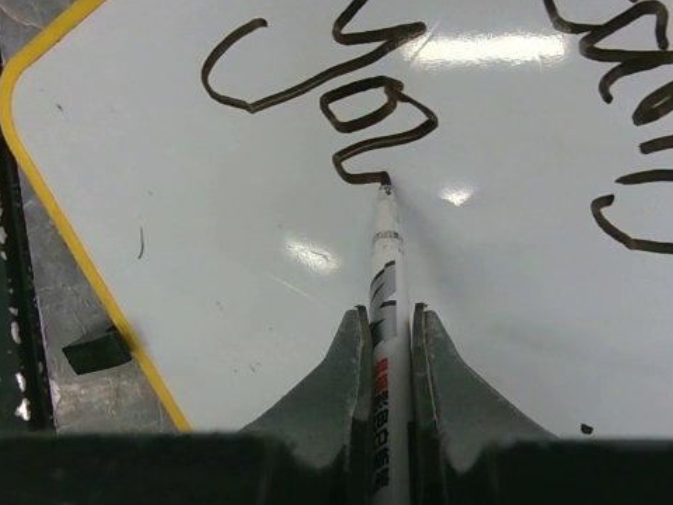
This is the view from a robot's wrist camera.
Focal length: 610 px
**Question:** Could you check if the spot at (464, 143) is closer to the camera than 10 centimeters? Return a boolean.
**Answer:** False

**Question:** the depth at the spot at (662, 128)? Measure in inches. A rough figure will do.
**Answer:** Roughly 6 inches

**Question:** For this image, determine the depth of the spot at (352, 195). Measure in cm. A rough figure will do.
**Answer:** Roughly 20 centimeters

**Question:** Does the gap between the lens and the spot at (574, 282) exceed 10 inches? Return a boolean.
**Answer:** False

